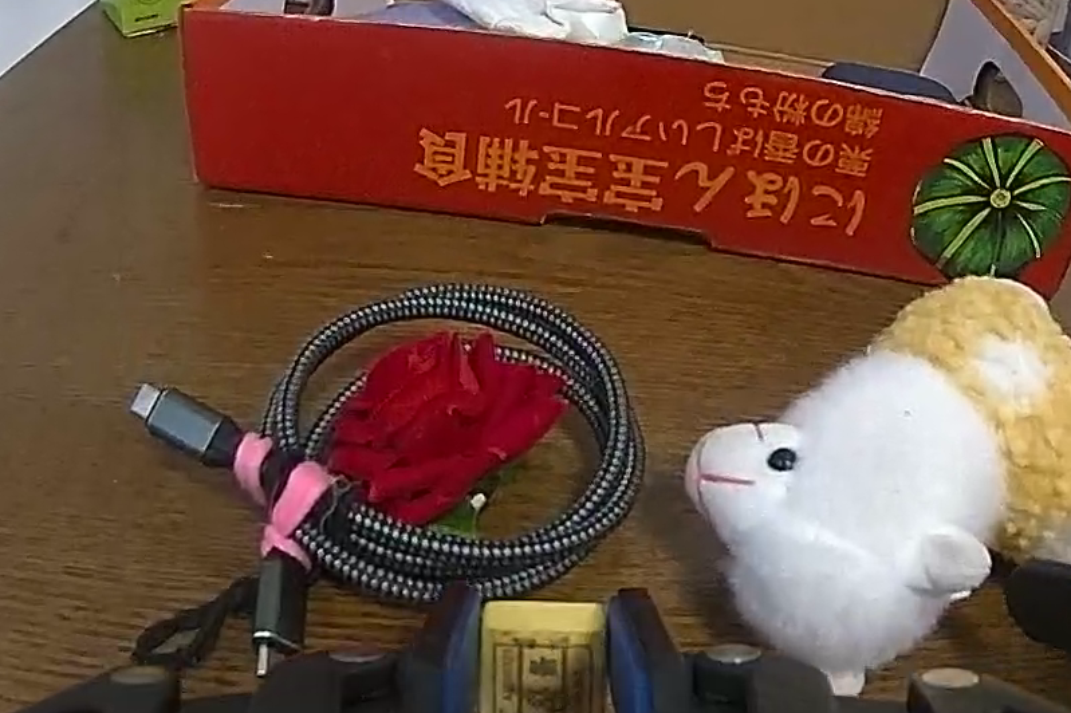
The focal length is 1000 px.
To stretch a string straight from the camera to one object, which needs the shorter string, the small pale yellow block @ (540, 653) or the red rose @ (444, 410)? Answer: the small pale yellow block
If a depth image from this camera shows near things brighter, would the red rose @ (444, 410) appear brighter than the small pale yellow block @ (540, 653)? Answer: no
